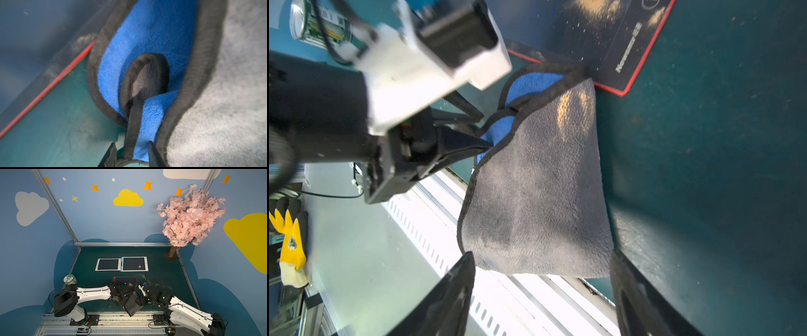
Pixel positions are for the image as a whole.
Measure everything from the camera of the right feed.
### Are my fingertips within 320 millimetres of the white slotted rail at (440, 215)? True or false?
true

